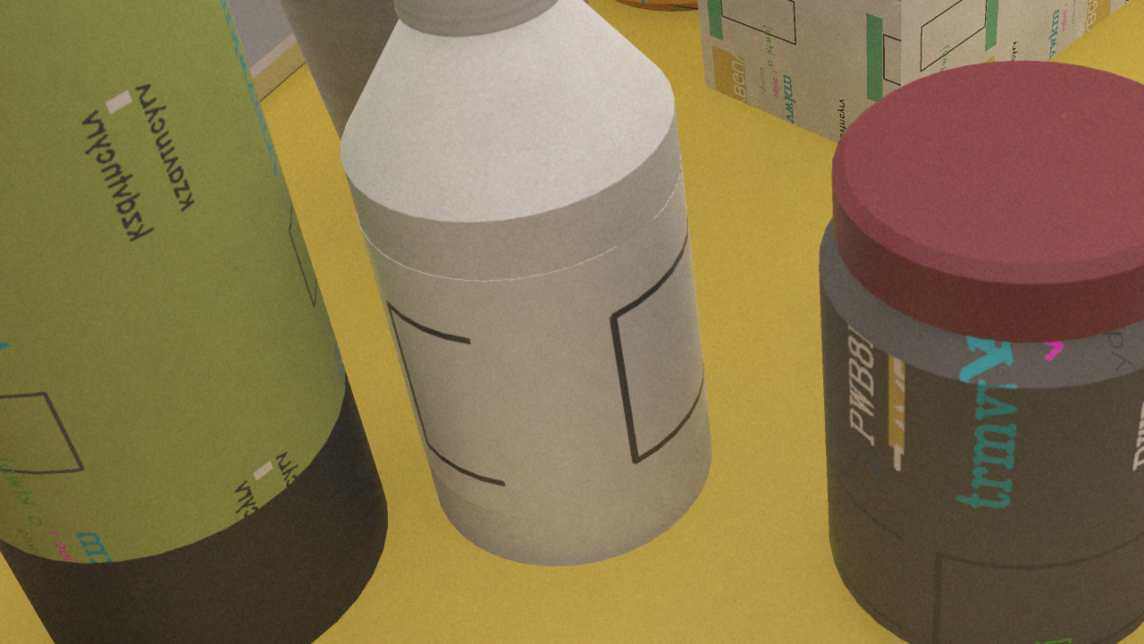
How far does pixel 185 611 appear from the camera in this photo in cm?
27.9

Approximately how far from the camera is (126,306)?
0.237 meters

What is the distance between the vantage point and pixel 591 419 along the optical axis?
280mm

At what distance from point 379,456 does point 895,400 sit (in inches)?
5.52

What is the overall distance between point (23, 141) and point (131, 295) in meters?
0.032

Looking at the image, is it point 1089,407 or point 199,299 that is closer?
point 1089,407

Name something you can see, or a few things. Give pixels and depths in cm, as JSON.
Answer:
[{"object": "jar", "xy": [989, 356], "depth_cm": 22.3}]

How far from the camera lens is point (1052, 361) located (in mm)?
221

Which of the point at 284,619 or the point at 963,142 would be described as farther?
the point at 284,619

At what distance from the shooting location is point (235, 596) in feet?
0.923

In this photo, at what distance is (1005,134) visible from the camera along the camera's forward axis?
0.775 feet

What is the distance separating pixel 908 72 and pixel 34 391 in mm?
229

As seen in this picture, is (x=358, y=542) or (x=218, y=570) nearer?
(x=218, y=570)

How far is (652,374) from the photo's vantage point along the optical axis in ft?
0.926

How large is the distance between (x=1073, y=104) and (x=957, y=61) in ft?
0.501

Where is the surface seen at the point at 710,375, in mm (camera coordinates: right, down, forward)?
(32, 12, 343)

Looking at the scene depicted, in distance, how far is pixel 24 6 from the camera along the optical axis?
8.05 inches

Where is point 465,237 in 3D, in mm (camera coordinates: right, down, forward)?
(-18, -14, 252)
